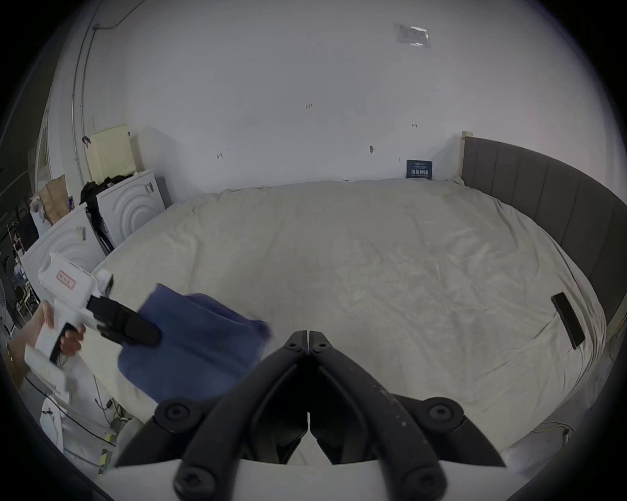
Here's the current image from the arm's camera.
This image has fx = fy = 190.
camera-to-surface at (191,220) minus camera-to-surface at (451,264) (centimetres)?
The surface at (191,220) is 39.6 centimetres farther back.
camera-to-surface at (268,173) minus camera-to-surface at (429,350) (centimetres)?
The surface at (268,173) is 91.1 centimetres farther back.
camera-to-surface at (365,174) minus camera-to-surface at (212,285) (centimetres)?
The surface at (365,174) is 68.3 centimetres farther back.
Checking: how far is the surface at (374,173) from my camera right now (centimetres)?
I'd say 105.3 centimetres.
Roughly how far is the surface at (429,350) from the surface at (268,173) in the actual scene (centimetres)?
~120.4 centimetres
